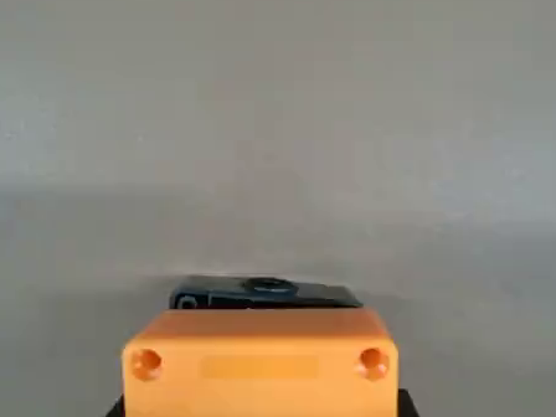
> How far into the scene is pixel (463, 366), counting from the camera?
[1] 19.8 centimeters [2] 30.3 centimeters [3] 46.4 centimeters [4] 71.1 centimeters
1
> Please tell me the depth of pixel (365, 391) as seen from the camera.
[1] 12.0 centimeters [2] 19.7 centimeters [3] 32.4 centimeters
1
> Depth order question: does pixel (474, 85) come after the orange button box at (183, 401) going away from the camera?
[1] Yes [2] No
1
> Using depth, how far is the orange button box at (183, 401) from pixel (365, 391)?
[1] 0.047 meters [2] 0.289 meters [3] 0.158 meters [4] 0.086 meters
1
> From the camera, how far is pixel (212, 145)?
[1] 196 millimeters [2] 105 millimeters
1
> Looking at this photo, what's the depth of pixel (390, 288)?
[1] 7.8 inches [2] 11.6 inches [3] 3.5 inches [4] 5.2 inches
1
